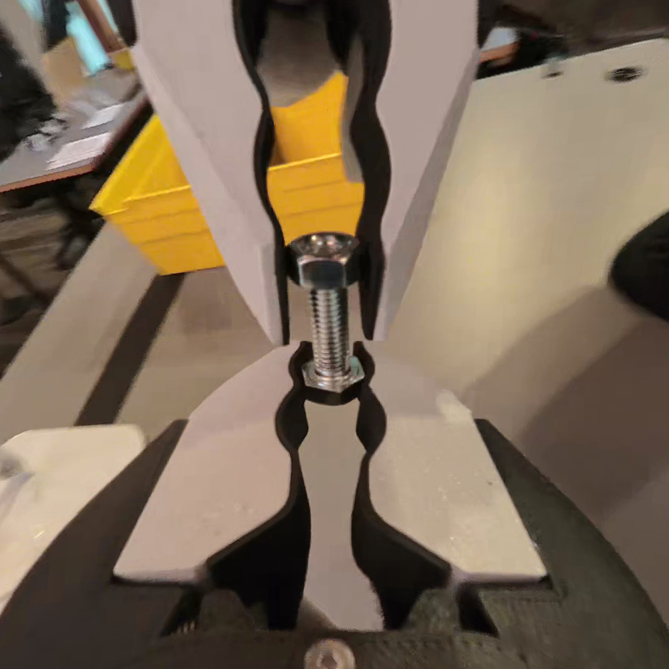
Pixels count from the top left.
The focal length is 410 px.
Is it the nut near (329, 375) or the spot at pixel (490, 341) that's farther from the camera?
The spot at pixel (490, 341)
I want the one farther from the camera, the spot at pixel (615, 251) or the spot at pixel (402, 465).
The spot at pixel (615, 251)
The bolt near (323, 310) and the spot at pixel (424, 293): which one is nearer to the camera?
The bolt near (323, 310)
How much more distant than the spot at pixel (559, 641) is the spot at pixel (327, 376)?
About 5.8 centimetres
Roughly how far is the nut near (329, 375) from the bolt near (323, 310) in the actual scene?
About 1.9 centimetres
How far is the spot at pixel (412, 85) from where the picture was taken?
About 8.9 centimetres
